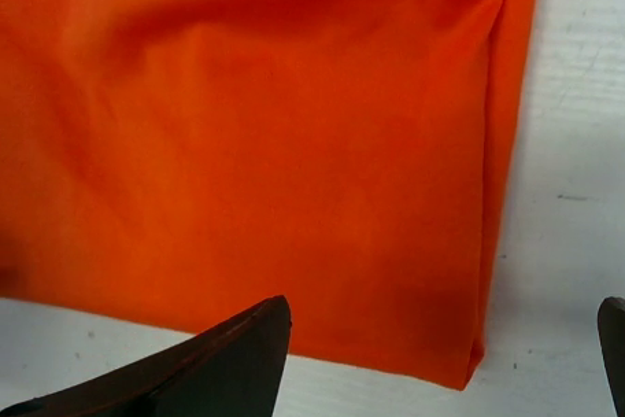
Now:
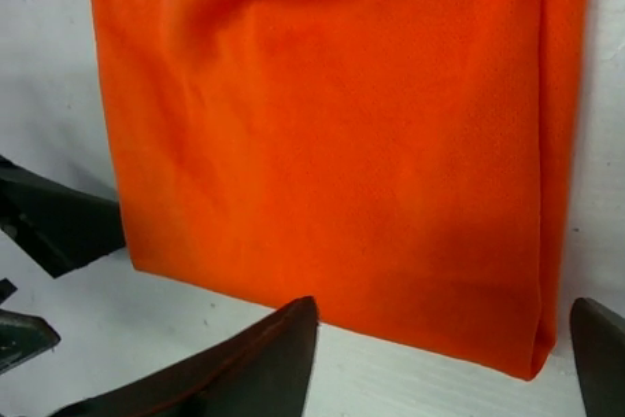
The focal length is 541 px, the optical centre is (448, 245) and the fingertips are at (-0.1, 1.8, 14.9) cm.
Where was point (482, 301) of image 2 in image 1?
[423, 317]
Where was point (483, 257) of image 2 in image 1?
[427, 276]
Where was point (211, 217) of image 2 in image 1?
[119, 235]
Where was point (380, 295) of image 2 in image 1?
[320, 313]
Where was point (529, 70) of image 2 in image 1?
[477, 119]
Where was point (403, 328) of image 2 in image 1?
[340, 345]
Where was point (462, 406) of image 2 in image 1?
out of view
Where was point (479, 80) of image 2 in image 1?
[431, 122]
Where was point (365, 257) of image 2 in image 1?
[306, 277]
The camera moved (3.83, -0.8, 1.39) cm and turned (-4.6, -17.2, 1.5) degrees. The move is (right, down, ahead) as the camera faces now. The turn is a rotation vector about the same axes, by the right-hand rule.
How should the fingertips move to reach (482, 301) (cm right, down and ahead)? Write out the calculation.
Match in image 1: (423, 317)
Lens distortion: small
Without the rotation = (423, 317) rotated by (4.6, 17.2, -1.5) degrees = (589, 273)
Disparity in x = 589 − 482 = 107 px
Pixels from centre = 589 − 448 = 141 px
Depth = (focal length × move right − pixels from centre × move ahead) ÷ disparity = (541 × 3.83 − 141 × 1.39) ÷ 107 = (2072.03 − 195.99) ÷ 107 = 1876.04 ÷ 107 = 17.5 cm
Right of the camera = (x − centre x) × depth ÷ focal length = (482 − 448) × 17.5 ÷ 541 = 1.1 cm
Down from the camera = (y − centre y) × depth ÷ focal length = (301 − 245) × 17.5 ÷ 541 = 1.8 cm
From the fingertips = (right, down, depth) − fingertips = (1.1, 1.8, 17.5) − (-0.1, 1.8, 14.9) = (1.2, 0.0, 2.6) cm
Would the fingertips close on that exact spot? no
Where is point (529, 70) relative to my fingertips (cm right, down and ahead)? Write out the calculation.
Match in image 1: (477, 119)
Lens distortion: small
Without the rotation = (477, 119) rotated by (4.6, 17.2, -1.5) degrees = (646, 59)
Disparity in x = 646 − 529 = 117 px
Pixels from centre = 646 − 448 = 198 px
Depth = (focal length × move right − pixels from centre × move ahead) ÷ disparity = (541 × 3.83 − 198 × 1.39) ÷ 117 = (2072.03 − 275.22) ÷ 117 = 1796.81 ÷ 117 = 15.4 cm
Right of the camera = (x − centre x) × depth ÷ focal length = (529 − 448) × 15.4 ÷ 541 = 2.3 cm
Down from the camera = (y − centre y) × depth ÷ focal length = (70 − 245) × 15.4 ÷ 541 = -5.0 cm
From the fingertips = (right, down, depth) − fingertips = (2.3, -5.0, 15.4) − (-0.1, 1.8, 14.9) = (2.4, -6.8, 0.5) cm
Would the fingertips close on that exact spot? no
